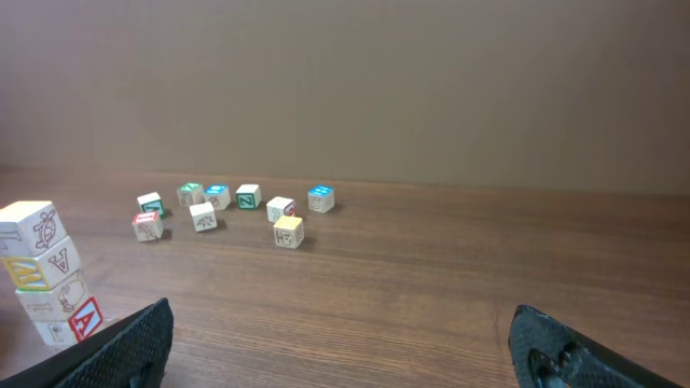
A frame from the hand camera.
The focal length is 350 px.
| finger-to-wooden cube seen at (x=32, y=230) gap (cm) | 27 |
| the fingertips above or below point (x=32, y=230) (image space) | below |
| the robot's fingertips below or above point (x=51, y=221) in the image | below |
